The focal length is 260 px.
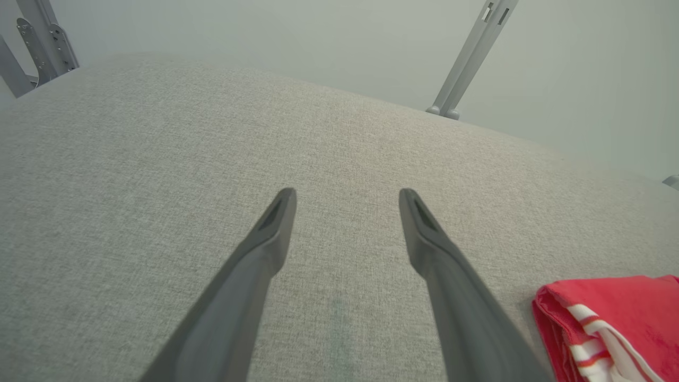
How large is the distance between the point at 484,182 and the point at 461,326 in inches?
9.46

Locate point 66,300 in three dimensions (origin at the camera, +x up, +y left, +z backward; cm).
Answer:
(-6.1, 14.2, -12.4)

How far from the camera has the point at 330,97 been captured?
0.321 metres

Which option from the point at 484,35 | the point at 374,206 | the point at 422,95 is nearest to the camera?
the point at 374,206

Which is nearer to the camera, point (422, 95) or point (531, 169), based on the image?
point (531, 169)

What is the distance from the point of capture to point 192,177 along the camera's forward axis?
0.191 metres

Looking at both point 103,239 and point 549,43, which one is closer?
point 103,239

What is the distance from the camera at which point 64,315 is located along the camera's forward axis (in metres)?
0.120

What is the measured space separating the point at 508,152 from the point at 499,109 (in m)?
0.416

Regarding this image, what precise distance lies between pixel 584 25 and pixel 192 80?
731 mm

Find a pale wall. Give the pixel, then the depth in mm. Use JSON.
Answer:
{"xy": [318, 32], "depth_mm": 544}

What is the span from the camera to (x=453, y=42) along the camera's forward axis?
21.61 inches

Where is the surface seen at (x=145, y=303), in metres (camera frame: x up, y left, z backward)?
(-0.064, 0.104, -0.132)

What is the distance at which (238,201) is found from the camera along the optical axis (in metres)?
0.185

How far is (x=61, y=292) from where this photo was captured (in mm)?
125

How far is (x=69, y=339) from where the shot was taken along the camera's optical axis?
0.376ft

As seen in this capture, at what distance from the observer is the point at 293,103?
29.2 cm

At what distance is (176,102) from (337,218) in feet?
0.659
